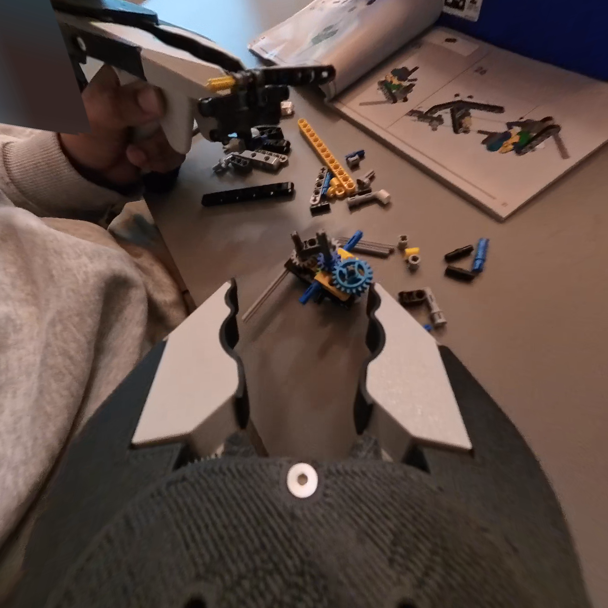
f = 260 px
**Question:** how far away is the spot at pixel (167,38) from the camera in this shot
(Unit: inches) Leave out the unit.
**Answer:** 6.8

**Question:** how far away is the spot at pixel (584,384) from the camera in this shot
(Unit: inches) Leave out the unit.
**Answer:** 4.9

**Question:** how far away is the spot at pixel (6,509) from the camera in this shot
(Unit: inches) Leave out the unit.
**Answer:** 4.8

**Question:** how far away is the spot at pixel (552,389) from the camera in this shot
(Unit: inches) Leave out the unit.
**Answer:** 5.0

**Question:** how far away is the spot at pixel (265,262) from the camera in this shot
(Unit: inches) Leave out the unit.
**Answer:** 7.9

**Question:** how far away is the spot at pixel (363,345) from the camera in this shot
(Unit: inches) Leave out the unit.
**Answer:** 6.3

